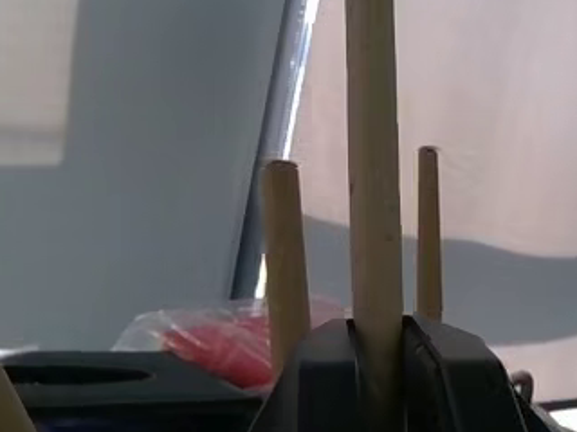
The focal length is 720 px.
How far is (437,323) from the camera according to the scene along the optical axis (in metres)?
0.089

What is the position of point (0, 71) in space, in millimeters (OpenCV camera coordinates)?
(-325, -163, 831)

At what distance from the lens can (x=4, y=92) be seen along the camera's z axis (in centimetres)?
83.7

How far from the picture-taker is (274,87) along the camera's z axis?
101.1 centimetres

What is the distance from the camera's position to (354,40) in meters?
0.097

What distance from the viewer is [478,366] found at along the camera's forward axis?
0.073 metres

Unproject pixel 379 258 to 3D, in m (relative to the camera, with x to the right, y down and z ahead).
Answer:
(0.012, 0.006, 0.093)

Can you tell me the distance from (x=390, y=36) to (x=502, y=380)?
0.048 metres

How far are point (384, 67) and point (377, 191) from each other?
1.7 cm

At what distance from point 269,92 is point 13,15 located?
343 mm

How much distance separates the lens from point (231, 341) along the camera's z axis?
521 millimetres

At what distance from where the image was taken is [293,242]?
13.9 centimetres

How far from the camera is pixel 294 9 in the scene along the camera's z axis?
3.250 feet

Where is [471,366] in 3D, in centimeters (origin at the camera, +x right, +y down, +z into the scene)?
(1.9, 1.6, 7.3)

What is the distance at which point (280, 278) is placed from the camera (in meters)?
0.137
